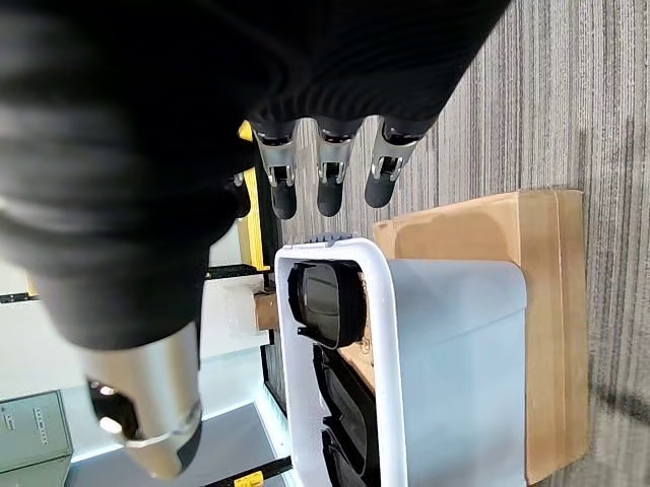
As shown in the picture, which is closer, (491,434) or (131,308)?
(131,308)

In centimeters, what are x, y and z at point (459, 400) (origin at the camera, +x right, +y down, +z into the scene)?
(15.6, 14.6, 33.4)

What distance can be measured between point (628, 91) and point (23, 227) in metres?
0.56

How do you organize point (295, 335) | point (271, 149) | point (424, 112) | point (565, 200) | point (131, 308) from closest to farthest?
point (131, 308)
point (424, 112)
point (271, 149)
point (565, 200)
point (295, 335)

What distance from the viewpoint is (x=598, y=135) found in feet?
1.32

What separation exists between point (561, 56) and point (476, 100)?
13.6 cm

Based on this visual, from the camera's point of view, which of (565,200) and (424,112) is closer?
(424,112)

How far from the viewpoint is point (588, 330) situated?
0.43 m

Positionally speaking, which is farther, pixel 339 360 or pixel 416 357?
pixel 339 360

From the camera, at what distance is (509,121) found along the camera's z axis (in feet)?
1.67

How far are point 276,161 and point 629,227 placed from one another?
0.46 m

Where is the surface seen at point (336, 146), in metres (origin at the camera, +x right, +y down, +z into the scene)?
(0.012, -0.050, 0.139)

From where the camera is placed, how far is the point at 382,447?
29.5cm

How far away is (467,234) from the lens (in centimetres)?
43.4

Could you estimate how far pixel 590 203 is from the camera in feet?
1.37

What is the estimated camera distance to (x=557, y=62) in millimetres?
435

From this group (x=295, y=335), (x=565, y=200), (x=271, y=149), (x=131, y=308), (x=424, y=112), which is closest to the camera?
(x=131, y=308)

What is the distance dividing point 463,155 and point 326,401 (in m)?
0.50

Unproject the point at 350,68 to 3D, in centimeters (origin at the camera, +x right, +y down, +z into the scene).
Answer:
(0.8, -3.8, 6.3)

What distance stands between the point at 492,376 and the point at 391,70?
15.27 inches

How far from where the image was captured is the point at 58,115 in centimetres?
4.0

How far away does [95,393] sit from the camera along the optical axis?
0.203ft

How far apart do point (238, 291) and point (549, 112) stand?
1556mm
